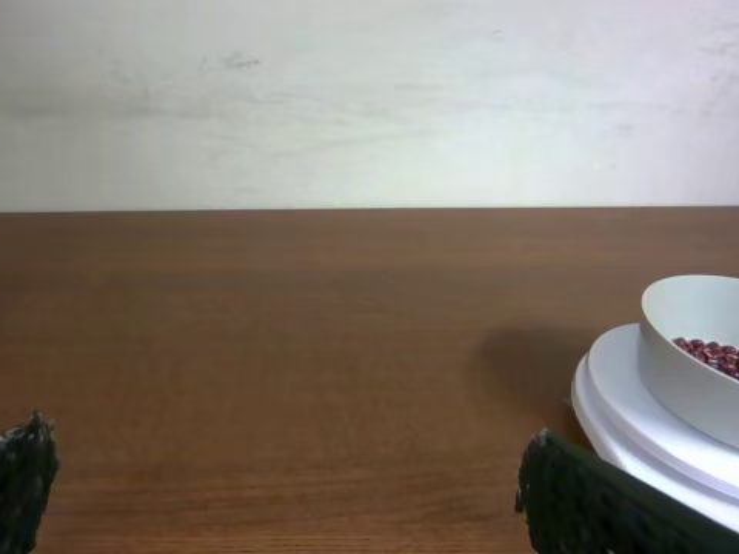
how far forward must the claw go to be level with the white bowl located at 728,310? 20.4 centimeters
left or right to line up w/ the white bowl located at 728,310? Right
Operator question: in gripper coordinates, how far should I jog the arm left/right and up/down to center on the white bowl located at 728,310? Right: 27.6 centimeters; down: 8.5 centimeters
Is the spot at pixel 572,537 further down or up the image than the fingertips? Down
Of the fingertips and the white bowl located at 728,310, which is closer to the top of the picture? The white bowl located at 728,310
